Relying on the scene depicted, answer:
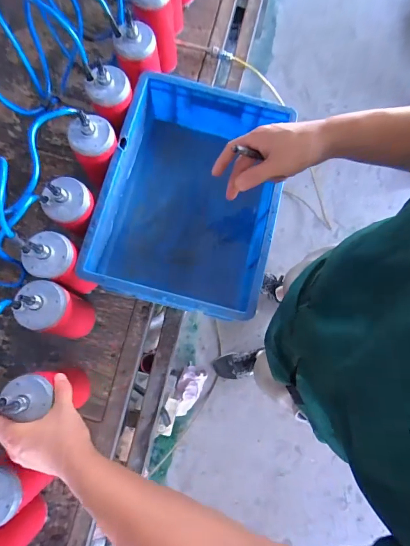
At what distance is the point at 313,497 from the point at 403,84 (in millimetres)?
1946

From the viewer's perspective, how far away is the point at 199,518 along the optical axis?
13.25 inches

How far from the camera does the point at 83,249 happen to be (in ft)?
1.711

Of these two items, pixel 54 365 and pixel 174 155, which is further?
pixel 174 155

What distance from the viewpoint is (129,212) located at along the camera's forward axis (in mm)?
635

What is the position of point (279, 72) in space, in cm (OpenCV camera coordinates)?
(37.2, -100.2, 160.0)

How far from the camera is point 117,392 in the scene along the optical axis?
616 millimetres

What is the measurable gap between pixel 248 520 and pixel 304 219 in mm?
1261

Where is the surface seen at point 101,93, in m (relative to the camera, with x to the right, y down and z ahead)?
(-0.178, -0.310, 0.553)

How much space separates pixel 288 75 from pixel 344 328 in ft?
5.518

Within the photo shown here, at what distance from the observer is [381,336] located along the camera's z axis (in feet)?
0.868

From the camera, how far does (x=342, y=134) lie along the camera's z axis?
41.3 centimetres

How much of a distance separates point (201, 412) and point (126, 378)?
83.7 centimetres

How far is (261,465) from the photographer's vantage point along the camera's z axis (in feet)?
4.326

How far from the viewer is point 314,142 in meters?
0.414

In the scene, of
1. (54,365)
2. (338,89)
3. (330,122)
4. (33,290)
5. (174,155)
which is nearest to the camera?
(330,122)

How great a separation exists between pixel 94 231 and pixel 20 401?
0.882 ft

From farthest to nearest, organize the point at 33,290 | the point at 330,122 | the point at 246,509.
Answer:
the point at 246,509 → the point at 33,290 → the point at 330,122

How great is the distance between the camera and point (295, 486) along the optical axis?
129.4 centimetres

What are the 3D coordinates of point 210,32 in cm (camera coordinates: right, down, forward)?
(1.5, -59.8, 79.8)

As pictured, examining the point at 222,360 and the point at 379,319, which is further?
the point at 222,360

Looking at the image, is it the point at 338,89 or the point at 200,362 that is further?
the point at 338,89

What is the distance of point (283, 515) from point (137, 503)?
119.8 cm
